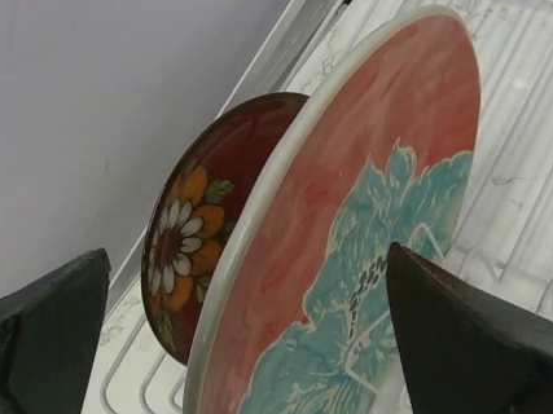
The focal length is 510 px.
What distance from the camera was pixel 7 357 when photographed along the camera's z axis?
86 millimetres

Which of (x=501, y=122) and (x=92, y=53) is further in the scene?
(x=501, y=122)

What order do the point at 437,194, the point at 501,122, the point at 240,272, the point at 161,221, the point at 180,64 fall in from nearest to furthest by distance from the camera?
the point at 240,272 → the point at 161,221 → the point at 437,194 → the point at 501,122 → the point at 180,64

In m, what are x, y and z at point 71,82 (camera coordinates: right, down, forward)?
(-0.132, -0.081, 0.318)

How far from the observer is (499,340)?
0.083m

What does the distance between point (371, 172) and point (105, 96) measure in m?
0.213

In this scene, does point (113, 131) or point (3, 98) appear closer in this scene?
point (3, 98)

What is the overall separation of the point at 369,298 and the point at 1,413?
8.06 inches

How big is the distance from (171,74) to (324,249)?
0.232 meters

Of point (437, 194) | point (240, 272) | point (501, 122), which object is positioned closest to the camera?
point (240, 272)

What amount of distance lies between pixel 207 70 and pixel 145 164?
9.2 centimetres

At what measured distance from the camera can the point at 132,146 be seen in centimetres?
38.7

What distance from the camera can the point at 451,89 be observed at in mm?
229

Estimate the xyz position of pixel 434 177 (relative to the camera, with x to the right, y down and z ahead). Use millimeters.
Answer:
(82, -15, 267)

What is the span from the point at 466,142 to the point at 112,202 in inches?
10.48

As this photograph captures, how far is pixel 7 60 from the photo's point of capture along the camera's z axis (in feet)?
0.916

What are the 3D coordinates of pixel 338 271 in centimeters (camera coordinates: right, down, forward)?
(2.7, 2.8, 22.7)

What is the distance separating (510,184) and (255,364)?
226 mm

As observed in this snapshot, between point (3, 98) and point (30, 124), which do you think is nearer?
point (3, 98)

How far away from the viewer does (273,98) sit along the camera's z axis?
0.256m

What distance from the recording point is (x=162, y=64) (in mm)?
369

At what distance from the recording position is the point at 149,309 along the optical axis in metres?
0.236

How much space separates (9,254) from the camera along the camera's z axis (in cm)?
34.6
